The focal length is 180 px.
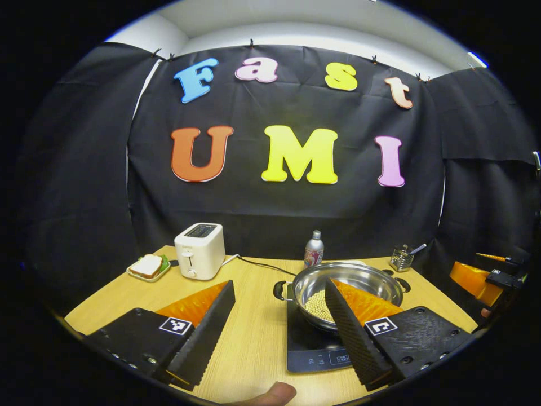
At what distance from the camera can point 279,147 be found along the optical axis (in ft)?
2.650

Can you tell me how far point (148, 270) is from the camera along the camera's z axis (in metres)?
0.470

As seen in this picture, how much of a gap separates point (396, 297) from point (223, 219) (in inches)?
30.16

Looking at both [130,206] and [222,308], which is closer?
[222,308]

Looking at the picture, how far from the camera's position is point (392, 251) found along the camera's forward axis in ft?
2.677

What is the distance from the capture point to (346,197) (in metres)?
0.811

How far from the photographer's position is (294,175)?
82.4cm

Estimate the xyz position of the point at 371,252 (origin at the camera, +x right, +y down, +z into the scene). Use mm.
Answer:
(538, 303, 829)

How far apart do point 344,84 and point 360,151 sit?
1.527 feet

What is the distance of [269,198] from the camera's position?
0.829 m

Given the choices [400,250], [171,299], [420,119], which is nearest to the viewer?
[171,299]

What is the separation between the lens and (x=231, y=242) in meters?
0.848

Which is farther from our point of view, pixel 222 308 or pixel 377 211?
pixel 377 211

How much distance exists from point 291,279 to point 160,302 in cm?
44.1

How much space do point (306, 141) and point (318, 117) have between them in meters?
0.163

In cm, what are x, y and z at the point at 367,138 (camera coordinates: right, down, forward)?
(48.9, -38.2, 77.6)

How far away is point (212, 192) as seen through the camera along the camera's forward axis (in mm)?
817

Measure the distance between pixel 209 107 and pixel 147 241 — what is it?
863 millimetres

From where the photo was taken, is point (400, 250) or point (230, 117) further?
point (230, 117)

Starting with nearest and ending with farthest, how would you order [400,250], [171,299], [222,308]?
[222,308]
[171,299]
[400,250]

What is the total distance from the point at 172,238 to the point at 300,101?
1033mm

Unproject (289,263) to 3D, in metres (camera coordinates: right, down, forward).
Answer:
(0.073, 0.275, 0.680)

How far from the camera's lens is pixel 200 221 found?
82.9 cm
